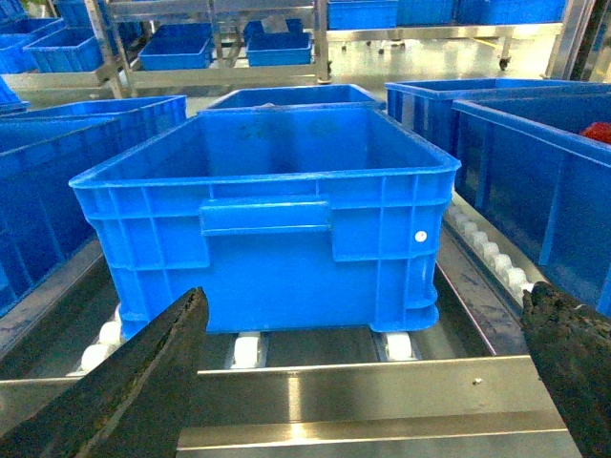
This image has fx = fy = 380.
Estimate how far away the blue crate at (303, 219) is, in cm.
31.6
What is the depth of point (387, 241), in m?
0.318
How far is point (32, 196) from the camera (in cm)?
47.6
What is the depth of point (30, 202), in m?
0.471
